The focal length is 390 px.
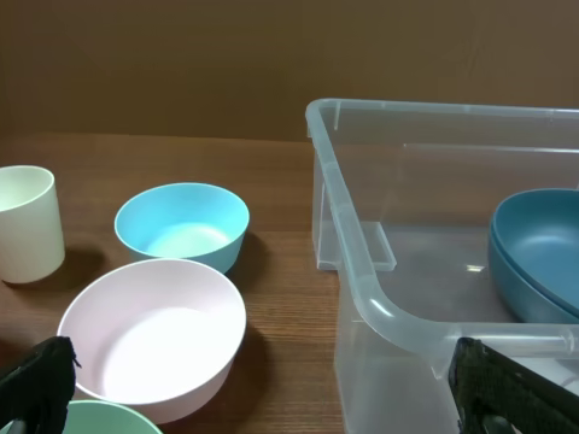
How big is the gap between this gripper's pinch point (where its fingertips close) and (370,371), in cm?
11.7

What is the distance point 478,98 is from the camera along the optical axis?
1.949 ft

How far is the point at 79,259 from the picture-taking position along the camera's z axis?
35.6 cm

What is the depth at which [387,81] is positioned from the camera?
0.575m

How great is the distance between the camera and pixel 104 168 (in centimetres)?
50.8

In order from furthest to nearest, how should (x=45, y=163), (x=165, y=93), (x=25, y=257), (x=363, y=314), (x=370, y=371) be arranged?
(x=165, y=93) → (x=45, y=163) → (x=25, y=257) → (x=370, y=371) → (x=363, y=314)

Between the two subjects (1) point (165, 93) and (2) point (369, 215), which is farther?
(1) point (165, 93)

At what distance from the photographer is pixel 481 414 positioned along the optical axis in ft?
0.280

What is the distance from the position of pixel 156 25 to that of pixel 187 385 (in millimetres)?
473

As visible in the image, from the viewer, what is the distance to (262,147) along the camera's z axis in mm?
594

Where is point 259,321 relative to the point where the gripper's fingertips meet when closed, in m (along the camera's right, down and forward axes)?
(-0.017, 0.050, 0.220)

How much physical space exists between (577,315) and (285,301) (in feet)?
0.661

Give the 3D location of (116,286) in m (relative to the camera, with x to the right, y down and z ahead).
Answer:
(-0.130, 0.052, 0.286)

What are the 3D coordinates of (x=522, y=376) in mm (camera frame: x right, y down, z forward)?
(43, 30, 75)

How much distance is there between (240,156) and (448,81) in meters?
0.319

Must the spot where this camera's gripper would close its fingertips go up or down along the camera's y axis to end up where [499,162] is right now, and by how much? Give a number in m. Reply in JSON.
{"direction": "up", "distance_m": 0.089}

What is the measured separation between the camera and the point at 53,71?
552 millimetres

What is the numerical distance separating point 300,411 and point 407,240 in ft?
0.731

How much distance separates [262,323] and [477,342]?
239 millimetres

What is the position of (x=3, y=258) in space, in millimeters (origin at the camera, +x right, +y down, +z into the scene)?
(-235, 34, 304)

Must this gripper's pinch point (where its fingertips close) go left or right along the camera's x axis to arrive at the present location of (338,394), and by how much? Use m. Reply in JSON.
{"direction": "right", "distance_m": 0.040}

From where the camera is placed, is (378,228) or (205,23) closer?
(378,228)

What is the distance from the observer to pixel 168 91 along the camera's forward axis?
0.573 m

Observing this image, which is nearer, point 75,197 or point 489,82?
point 75,197

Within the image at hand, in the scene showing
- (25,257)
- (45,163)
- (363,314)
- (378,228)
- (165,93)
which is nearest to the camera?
(363,314)

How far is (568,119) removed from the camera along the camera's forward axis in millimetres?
380

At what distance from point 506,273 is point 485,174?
0.136m
